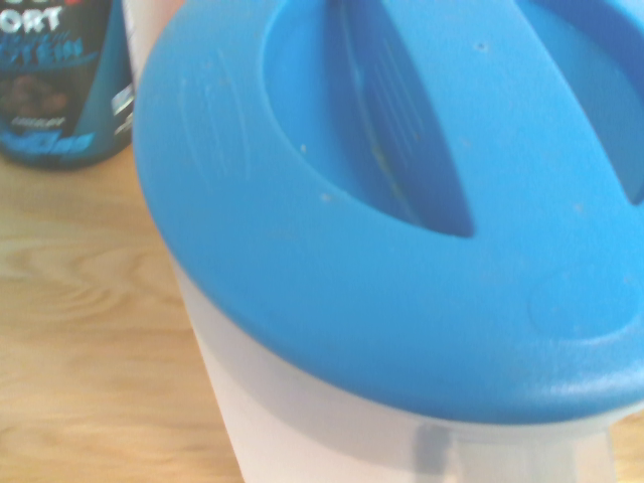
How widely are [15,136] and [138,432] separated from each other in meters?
0.234

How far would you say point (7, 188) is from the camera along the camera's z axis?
450 mm

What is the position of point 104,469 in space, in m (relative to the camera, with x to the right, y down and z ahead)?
(-0.122, 0.130, 0.343)

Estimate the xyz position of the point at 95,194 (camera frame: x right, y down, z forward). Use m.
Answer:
(-0.169, -0.030, 0.455)

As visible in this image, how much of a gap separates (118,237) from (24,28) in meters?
0.146

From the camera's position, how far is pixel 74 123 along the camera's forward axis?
434 mm

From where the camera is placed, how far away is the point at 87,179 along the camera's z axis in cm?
46.2

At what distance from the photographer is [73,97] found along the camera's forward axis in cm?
42.2

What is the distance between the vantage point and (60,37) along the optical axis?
38.9 cm

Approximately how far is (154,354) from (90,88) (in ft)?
0.621

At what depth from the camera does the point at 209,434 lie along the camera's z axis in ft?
1.183

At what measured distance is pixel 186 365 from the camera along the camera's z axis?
384 millimetres

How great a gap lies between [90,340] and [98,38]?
0.651 feet

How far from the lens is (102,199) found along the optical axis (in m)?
0.453

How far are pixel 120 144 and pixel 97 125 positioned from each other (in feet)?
0.101

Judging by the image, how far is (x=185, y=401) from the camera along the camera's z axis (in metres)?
0.370

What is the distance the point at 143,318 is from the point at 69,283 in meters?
0.056

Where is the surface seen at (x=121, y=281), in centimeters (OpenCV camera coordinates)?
(-13.6, 3.1, 41.4)
